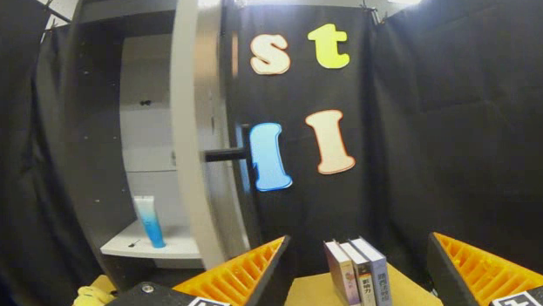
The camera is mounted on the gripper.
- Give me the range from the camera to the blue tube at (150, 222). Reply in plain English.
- The z-distance from the camera to the blue tube at (150, 222) is 22.3 inches.
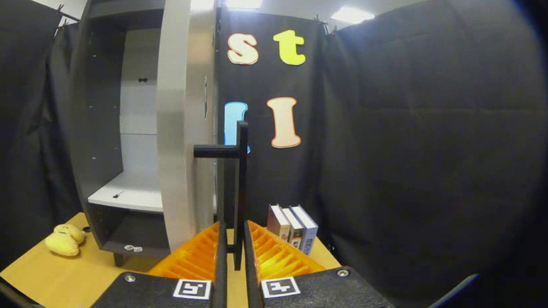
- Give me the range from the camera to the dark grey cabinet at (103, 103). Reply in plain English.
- The z-distance from the camera to the dark grey cabinet at (103, 103) is 19.2 inches.
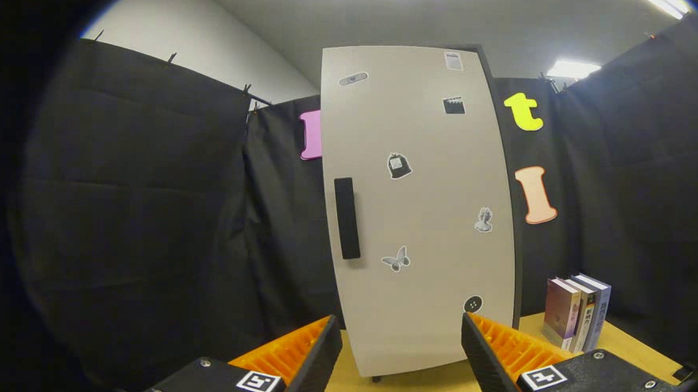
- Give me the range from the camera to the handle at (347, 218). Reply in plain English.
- The z-distance from the camera to the handle at (347, 218) is 14.3 inches.
